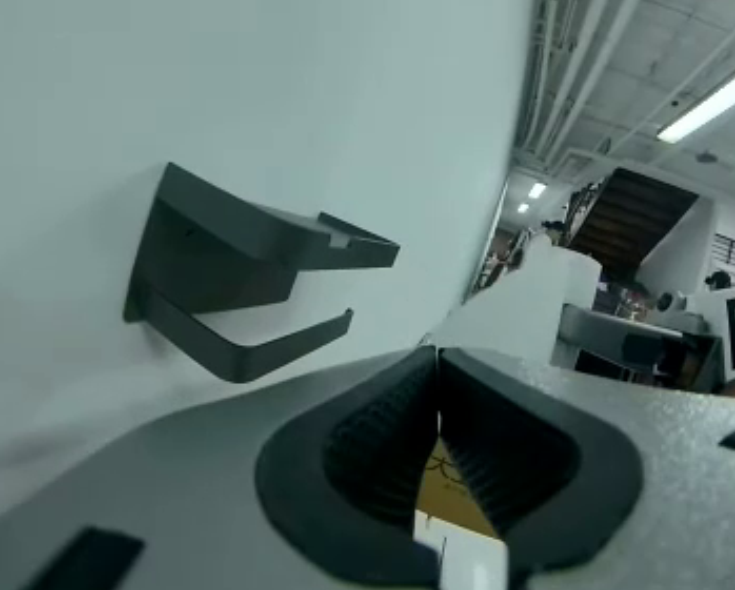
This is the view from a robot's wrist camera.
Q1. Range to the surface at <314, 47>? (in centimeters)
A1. Around 19.4 centimeters

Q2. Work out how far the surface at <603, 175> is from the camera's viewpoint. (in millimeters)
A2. Around 3295 millimeters

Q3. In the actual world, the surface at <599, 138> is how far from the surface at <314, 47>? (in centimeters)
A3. Around 395.6 centimeters

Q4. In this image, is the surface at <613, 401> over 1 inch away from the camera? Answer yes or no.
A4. Yes

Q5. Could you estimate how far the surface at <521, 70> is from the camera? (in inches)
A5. Around 53.4 inches

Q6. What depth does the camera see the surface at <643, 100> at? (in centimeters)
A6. Around 174.8 centimeters

